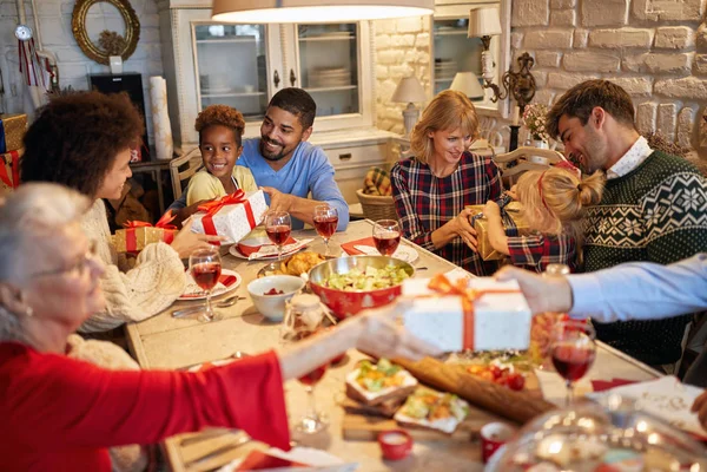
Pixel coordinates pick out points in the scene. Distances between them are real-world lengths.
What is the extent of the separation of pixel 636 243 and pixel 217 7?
141 cm

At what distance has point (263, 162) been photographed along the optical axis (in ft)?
9.73

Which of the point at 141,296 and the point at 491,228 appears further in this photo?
the point at 491,228

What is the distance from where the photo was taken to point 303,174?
2.95 metres

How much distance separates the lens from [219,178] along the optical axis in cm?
266

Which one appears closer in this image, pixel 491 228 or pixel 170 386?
pixel 170 386

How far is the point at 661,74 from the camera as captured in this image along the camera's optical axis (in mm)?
2992

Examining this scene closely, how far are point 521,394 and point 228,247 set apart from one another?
4.74 ft

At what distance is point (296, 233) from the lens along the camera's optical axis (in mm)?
2615

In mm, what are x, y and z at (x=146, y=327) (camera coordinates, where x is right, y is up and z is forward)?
(-559, -247, 1729)

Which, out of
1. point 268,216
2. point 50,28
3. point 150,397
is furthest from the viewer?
point 50,28

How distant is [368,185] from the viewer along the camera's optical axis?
14.6 feet

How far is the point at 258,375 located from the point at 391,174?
181 centimetres

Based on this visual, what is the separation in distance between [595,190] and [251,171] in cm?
155

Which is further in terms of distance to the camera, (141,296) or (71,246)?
(141,296)

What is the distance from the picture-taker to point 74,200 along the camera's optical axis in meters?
1.18

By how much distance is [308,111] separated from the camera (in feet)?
9.52

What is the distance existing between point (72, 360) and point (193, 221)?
3.07 feet

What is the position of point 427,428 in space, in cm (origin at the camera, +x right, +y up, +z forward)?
(14, -36, 119)

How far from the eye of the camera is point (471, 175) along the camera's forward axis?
2811mm

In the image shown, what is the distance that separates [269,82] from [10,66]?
176cm

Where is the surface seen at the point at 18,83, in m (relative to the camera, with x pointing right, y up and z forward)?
(-2.30, 1.05, 4.38)

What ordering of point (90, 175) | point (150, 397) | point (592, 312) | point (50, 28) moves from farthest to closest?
point (50, 28)
point (90, 175)
point (592, 312)
point (150, 397)
